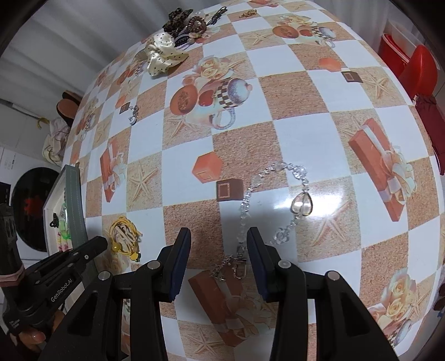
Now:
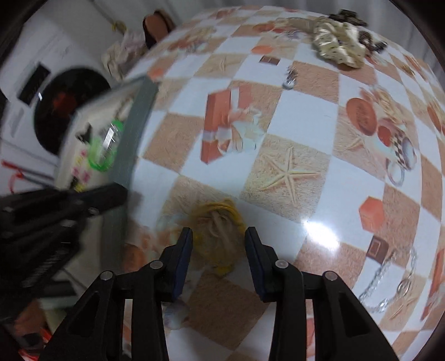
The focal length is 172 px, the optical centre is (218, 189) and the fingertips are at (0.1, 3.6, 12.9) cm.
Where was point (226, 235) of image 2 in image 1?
[126, 236]
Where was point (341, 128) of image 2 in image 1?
[166, 125]
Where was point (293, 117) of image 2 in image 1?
[138, 142]
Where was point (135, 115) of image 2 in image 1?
[70, 194]
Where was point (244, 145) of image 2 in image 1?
[120, 179]
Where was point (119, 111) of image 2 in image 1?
[65, 195]
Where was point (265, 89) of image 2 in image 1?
[123, 134]
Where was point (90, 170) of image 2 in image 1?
[66, 241]
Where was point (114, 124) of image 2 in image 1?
[65, 205]
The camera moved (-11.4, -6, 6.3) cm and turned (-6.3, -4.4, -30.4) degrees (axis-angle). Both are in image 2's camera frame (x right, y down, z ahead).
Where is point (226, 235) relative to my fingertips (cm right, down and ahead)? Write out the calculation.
In image 1: (126, 236)
Lens distortion: too large to triangulate
Depth ≈ 13.7 cm
Right of the camera = (x - centre x) * depth / focal length = (226 - 218) * 13.7 / 172 = 0.6 cm
Down from the camera = (y - centre y) * depth / focal length = (235 - 189) * 13.7 / 172 = 3.7 cm
From the fingertips = (right, down, depth) - fingertips = (0.6, 3.7, 13.7) - (0.1, 3.6, 12.9) = (0.5, 0.1, 0.8) cm
Between the fingers? maybe
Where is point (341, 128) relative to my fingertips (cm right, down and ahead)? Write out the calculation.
In image 1: (166, 125)
Lens distortion: too large to triangulate
Depth ≈ 12.6 cm
Right of the camera ≈ 11.9 cm
Down from the camera ≈ -5.9 cm
From the fingertips = (right, down, depth) - fingertips = (11.9, -5.9, 12.6) - (0.1, 3.6, 12.9) = (11.8, -9.5, -0.3) cm
Between the fingers? no
